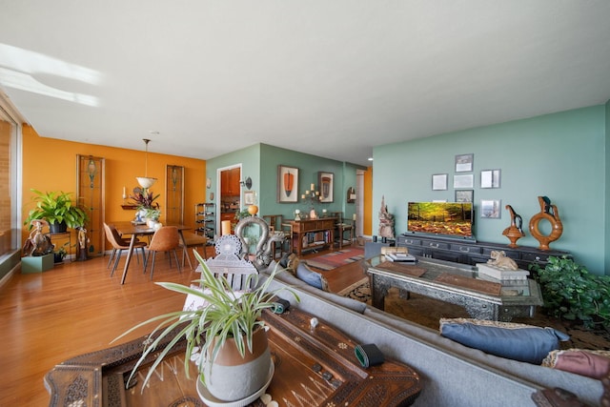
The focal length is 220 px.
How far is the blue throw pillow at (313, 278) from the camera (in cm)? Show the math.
Edges: (296, 268), (327, 288)
True size ~ 26.8 cm
Size in pixels = sqrt((327 - 296)**2 + (288 - 268)**2) = 37 px
Depth = focal length * true size / size in pixels = 220 * 26.8 / 37 = 159.4 cm
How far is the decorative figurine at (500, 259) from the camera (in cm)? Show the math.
Edges: (489, 258), (518, 267)
True size ~ 29.6 cm
Size in pixels = sqrt((518 - 489)**2 + (267 - 258)**2) = 30 px
Depth = focal length * true size / size in pixels = 220 * 29.6 / 30 = 217.1 cm
